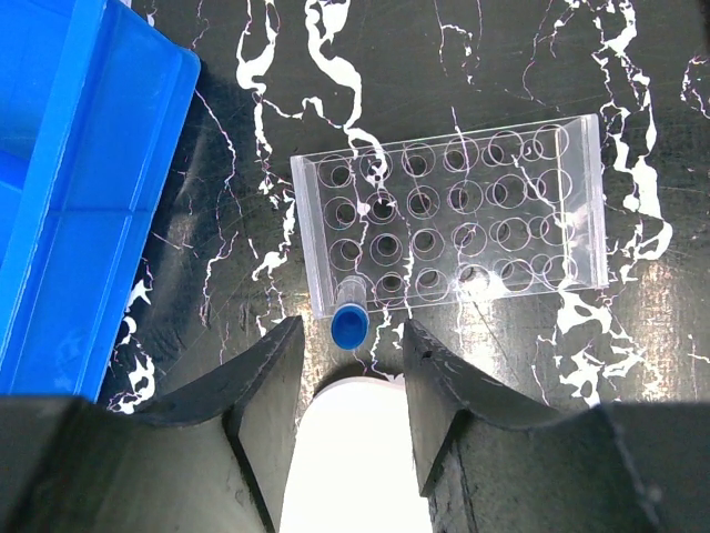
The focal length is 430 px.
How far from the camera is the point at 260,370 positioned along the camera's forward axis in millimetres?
94

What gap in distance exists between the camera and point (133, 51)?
0.173 m

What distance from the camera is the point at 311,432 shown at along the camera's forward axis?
0.229 metres

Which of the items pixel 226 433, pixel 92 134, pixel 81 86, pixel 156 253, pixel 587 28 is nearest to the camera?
pixel 226 433

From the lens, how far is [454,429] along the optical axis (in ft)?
0.225

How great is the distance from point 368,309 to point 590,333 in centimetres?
11.8

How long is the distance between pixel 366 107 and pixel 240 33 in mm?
76

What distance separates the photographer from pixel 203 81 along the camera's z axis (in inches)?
8.92

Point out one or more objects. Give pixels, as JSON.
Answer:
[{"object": "small clear tube rack", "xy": [455, 217]}]

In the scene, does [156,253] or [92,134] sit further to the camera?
[156,253]

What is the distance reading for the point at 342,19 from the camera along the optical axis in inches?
8.53

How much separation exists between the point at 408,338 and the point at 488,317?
116 millimetres

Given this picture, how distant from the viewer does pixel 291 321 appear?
137mm

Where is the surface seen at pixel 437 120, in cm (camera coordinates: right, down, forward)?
(4.1, -7.6, 21.9)

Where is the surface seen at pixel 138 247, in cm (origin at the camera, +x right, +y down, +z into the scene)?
(-11.8, -1.3, 23.2)

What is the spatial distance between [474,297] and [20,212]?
20.0 cm

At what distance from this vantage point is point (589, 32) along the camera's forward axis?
0.207m

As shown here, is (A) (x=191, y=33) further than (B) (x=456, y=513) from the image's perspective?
Yes
